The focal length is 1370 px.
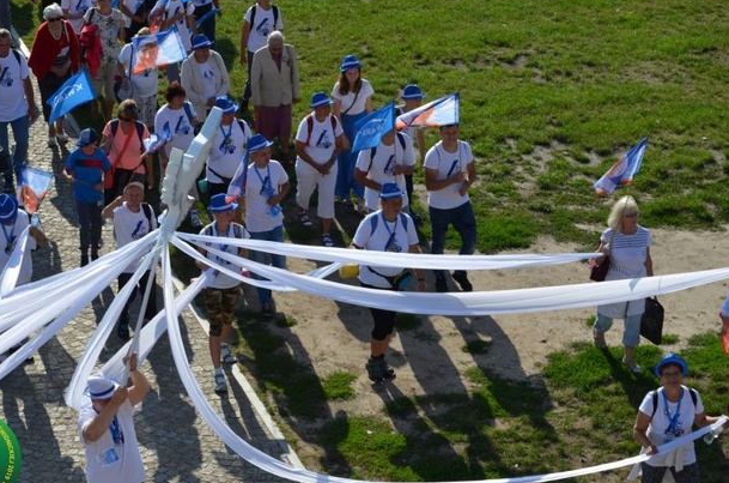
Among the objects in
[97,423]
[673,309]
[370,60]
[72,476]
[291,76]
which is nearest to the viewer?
[97,423]

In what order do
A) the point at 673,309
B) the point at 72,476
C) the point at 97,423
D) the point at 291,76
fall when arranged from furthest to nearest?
the point at 291,76
the point at 673,309
the point at 72,476
the point at 97,423

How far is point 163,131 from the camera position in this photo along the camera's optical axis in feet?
50.6

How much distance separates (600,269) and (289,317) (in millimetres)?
3270

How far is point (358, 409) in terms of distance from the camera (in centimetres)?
1258

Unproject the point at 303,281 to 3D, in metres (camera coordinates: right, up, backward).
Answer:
(-0.43, -0.28, -9.70)

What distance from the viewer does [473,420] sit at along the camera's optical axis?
12403 mm

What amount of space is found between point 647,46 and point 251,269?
12225 millimetres

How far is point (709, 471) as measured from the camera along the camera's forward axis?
1168 cm

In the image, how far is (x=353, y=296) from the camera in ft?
31.2

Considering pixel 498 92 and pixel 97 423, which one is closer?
pixel 97 423

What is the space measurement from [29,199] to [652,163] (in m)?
7.91

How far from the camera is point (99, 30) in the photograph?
1764 centimetres

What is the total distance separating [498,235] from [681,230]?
218cm

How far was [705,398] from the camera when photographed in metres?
12.6

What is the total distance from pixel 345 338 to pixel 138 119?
4.72 m

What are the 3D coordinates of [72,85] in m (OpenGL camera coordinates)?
(-2.93, 1.56, -13.72)

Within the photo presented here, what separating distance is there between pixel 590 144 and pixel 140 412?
7900 millimetres

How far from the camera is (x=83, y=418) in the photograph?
9774 millimetres

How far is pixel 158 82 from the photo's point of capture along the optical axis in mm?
18584

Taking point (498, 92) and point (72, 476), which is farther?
point (498, 92)

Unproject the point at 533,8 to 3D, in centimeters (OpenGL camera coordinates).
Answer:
(270, 371, -2189)

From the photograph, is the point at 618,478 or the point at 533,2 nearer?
the point at 618,478
